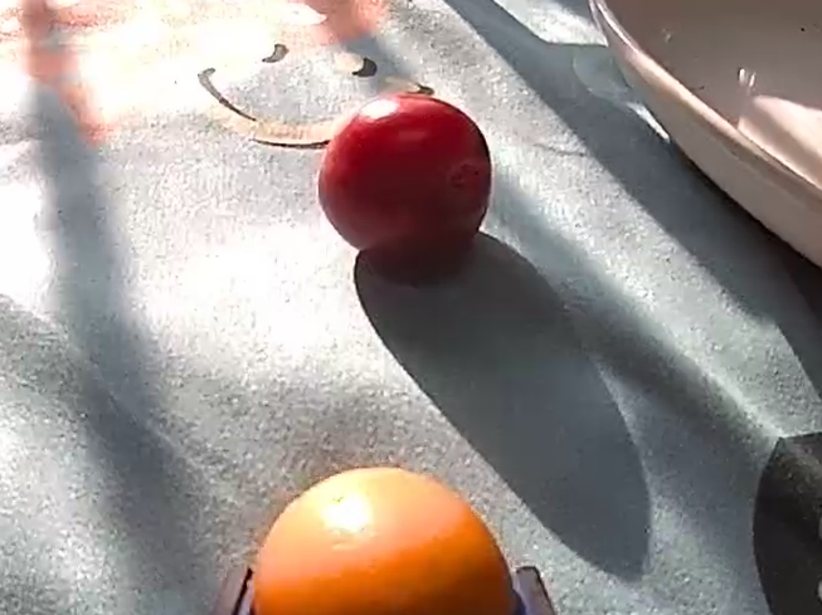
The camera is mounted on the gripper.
(1) Switching sharp focus from the smooth orange at pixel (383, 587) to the red fruit at pixel (404, 179), should the focus distance move nearer or farther?
Solution: farther
(2) Reading the photo row by row from the top, which of the smooth orange at pixel (383, 587) or the red fruit at pixel (404, 179) would you reach first?
Solution: the red fruit
